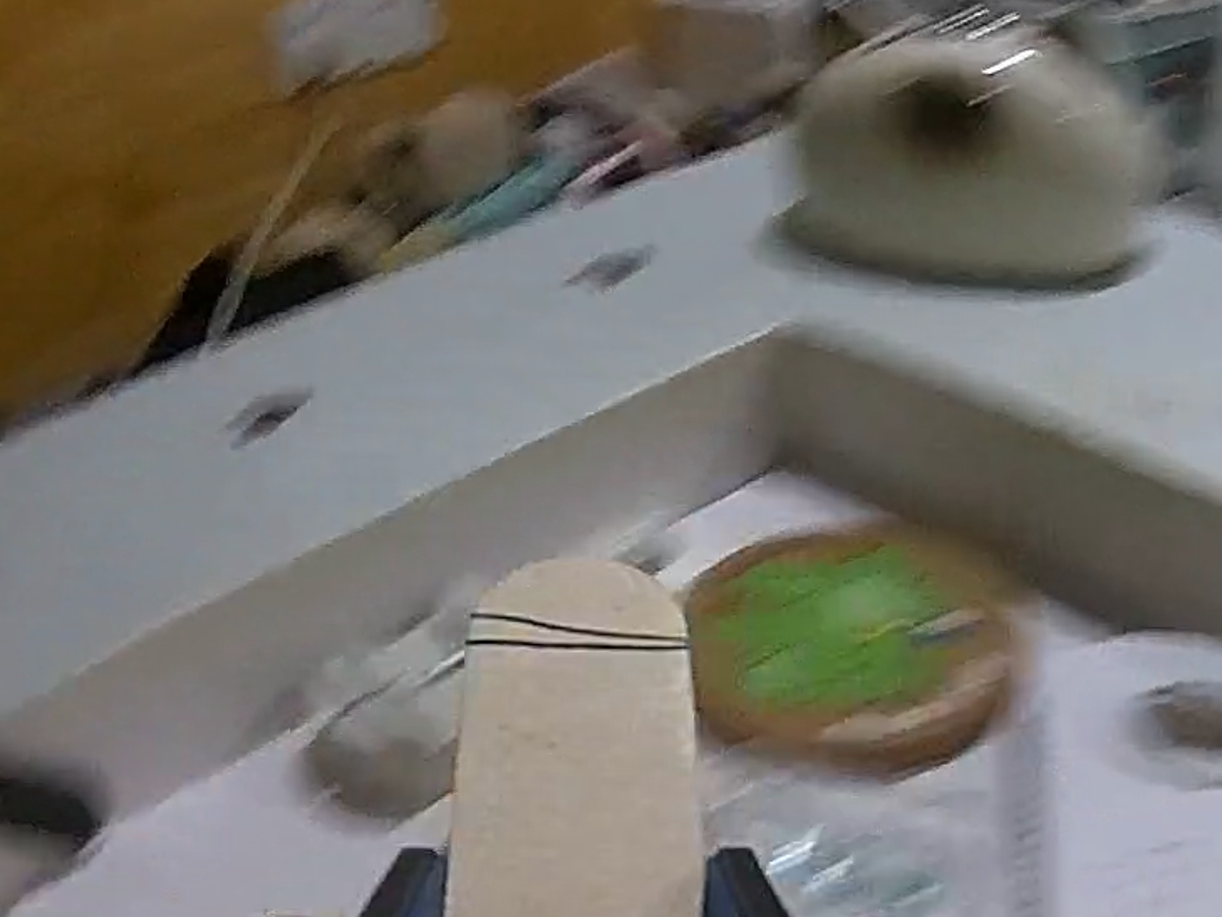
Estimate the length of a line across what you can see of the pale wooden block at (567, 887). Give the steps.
Real size ≈ 2.7 cm
Edge pixels: (448, 887), (701, 887)
Size in pixels = 701 - 448 = 253 px
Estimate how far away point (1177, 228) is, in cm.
56.4
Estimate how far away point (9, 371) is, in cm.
107.3
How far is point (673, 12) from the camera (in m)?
1.305
